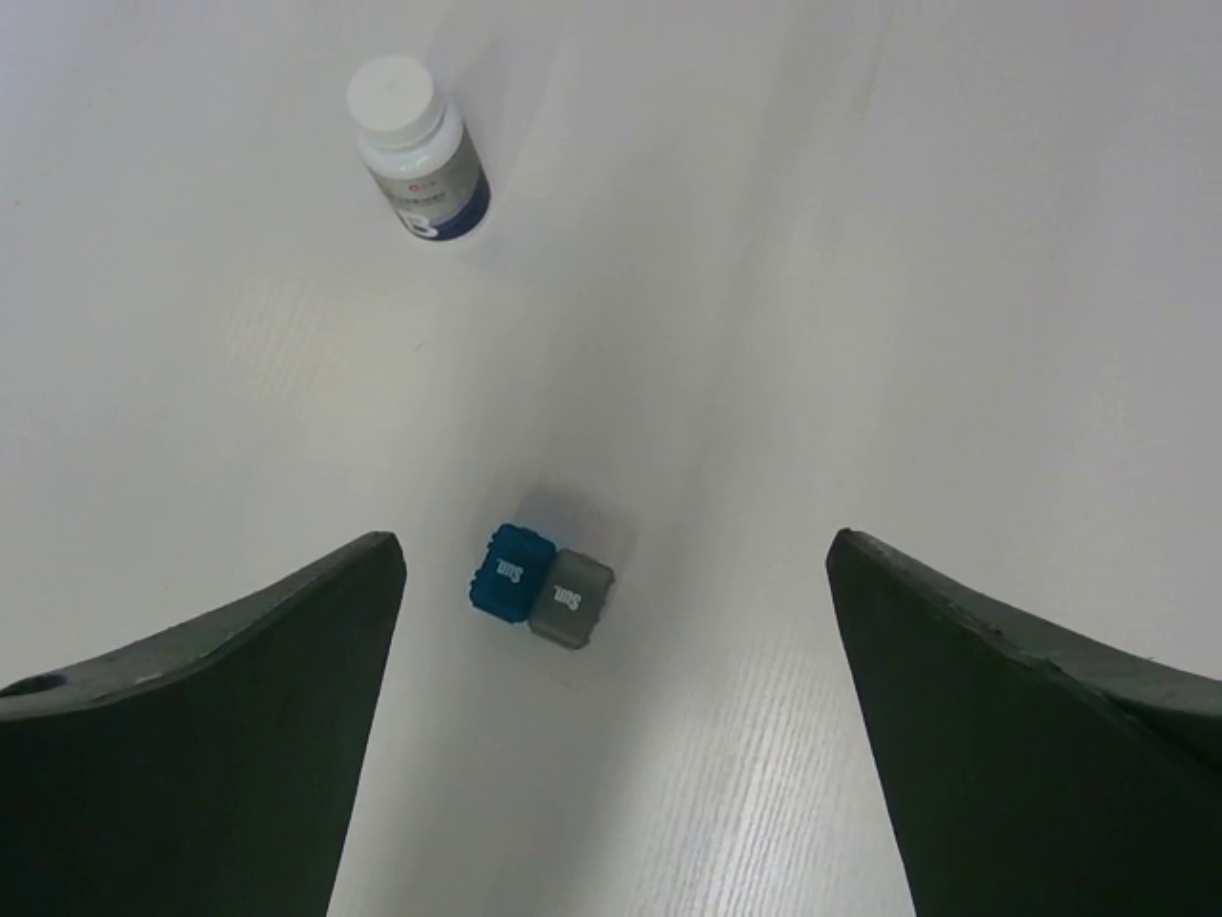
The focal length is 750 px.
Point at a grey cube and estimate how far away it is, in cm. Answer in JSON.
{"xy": [575, 591], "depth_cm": 31.9}
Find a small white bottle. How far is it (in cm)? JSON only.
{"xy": [417, 151], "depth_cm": 32.3}
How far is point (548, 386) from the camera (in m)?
0.368
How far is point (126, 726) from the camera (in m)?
0.068
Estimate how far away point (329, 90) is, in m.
0.419
